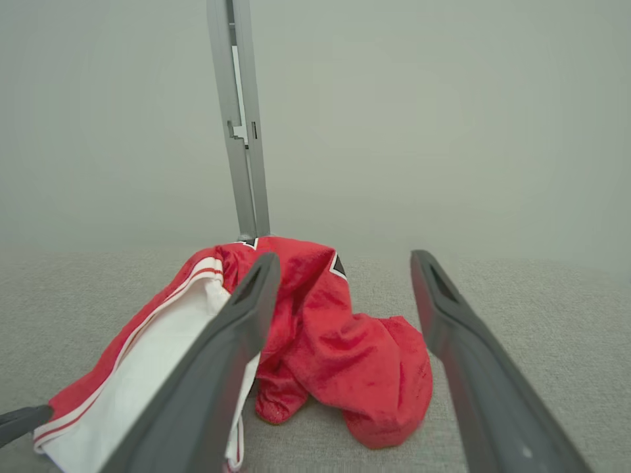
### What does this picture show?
It shows a robot gripper's view of a red and white garment bunched up on a grey surface, with a metal post behind it.

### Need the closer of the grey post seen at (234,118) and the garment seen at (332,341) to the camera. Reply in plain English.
Pretty sure it's the garment.

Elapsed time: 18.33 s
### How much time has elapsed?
The elapsed time is 18.33 s.

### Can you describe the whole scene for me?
A crumpled red and white piece of clothing lies on a plain grey surface, with two dark gripper fingers in front of it. A grey metal post stands behind it against a pale, greenish-grey background. A dark pointed tip also reaches in from the left edge, at the end of the cloth.

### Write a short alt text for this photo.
A rumpled red and white garment on a grey surface, seen between two gripper fingers.

